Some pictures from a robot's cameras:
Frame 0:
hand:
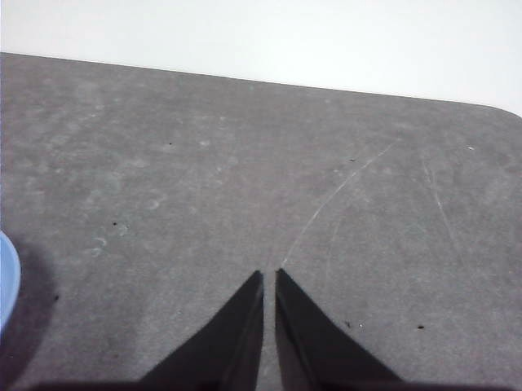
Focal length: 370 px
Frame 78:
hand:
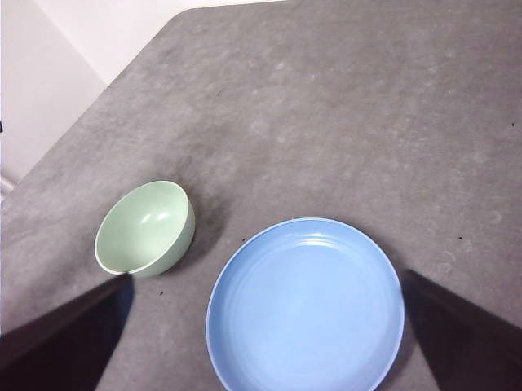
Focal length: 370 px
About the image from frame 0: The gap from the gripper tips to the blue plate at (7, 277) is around 199 mm.
